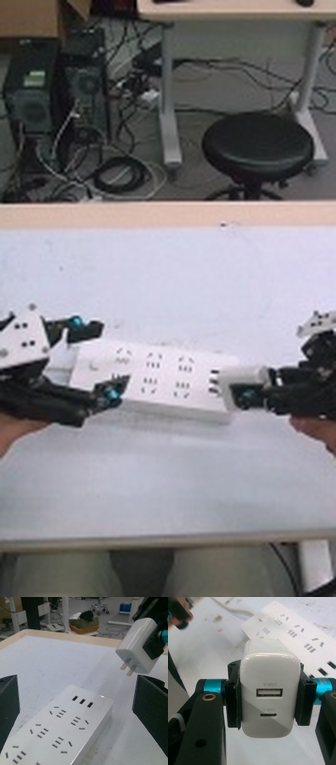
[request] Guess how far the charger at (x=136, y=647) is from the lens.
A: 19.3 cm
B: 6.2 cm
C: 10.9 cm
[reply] A
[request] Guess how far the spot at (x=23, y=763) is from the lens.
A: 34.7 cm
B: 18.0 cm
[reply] B
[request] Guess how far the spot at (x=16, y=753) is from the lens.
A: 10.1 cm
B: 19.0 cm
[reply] B
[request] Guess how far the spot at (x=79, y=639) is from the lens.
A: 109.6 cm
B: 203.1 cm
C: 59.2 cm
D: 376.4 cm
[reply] C
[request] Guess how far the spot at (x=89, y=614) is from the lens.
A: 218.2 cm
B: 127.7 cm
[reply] A
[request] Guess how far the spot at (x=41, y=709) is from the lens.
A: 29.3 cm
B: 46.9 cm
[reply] A
